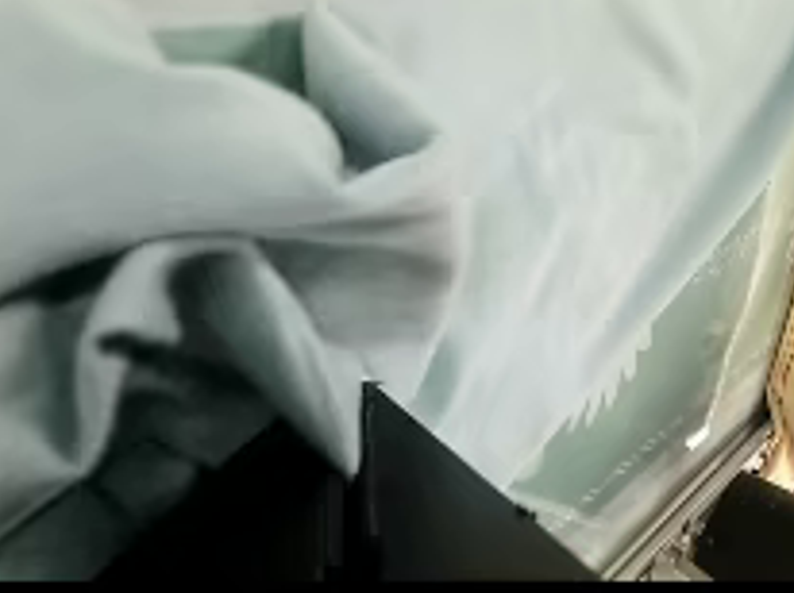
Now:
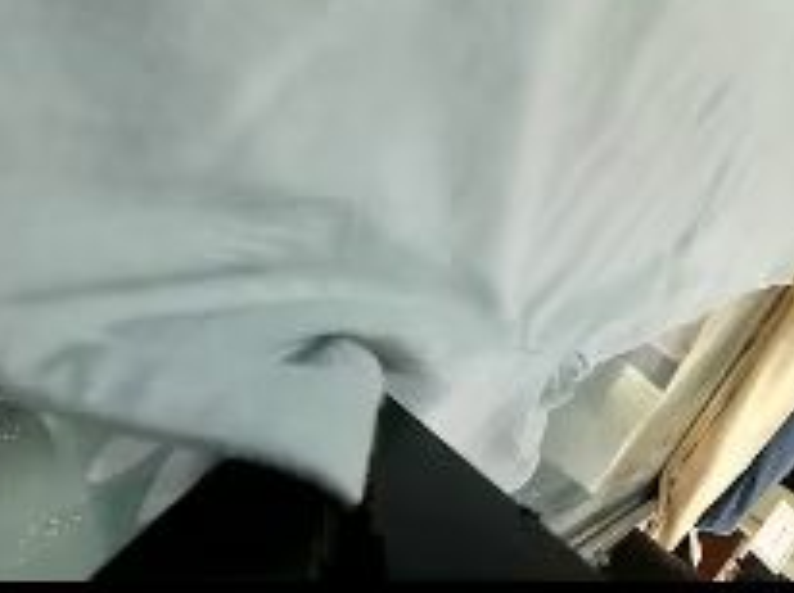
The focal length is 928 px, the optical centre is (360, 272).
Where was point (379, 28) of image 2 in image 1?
out of view
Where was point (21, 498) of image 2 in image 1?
out of view
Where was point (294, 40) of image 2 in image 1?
out of view
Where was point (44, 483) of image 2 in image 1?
out of view
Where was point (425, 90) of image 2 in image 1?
out of view
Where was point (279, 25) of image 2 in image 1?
out of view
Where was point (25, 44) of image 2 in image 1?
out of view
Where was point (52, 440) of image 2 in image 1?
out of view
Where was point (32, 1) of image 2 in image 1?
out of view
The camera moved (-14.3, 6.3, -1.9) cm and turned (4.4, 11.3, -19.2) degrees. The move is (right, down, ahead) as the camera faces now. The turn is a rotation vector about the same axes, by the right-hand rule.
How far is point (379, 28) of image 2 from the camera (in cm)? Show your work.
Same point in image 1: out of view, so can't triangulate
Depth by eye: about 15.5 cm
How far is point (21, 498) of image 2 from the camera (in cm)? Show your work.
Same point in image 1: out of view, so can't triangulate
Depth by eye: about 15.2 cm
